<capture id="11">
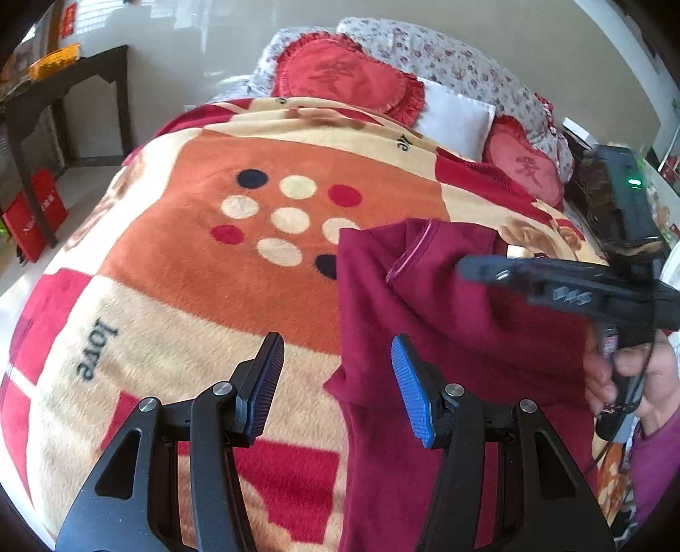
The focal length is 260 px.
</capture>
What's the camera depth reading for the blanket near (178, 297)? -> About 7.3 inches.
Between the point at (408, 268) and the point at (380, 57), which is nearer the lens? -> The point at (408, 268).
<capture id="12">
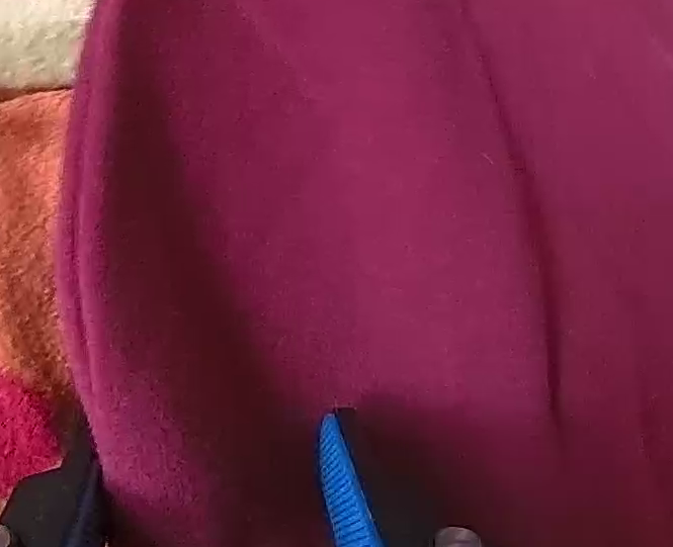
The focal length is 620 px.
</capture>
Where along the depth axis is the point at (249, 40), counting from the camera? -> About 5.4 inches.
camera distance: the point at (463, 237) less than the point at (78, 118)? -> No.
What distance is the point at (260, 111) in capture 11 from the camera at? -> About 13.9 inches.
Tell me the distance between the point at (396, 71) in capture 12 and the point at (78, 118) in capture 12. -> About 3.1 inches.
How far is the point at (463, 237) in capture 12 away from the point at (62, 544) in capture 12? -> About 4.2 inches.
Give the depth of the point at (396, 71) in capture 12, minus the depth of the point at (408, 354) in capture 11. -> 2.0 inches.
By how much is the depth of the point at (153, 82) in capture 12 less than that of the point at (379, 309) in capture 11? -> 3.1 inches.
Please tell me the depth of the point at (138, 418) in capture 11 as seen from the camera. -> About 2.2 inches.
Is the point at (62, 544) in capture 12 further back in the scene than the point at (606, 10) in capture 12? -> No.
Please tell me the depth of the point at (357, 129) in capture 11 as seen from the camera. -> About 13.3 inches.
